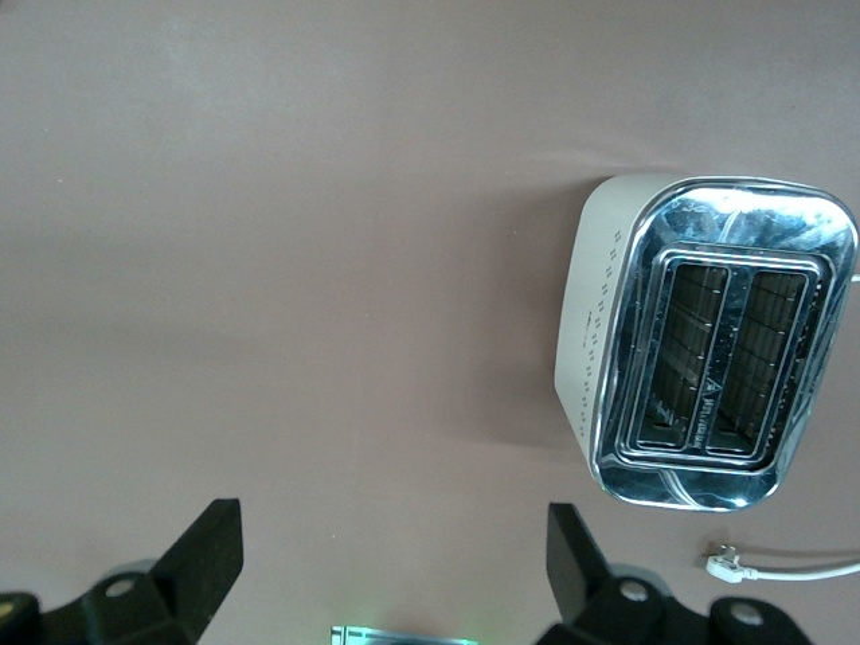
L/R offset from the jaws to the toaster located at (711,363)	right 208 mm
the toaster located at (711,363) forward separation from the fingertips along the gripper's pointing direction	199 mm
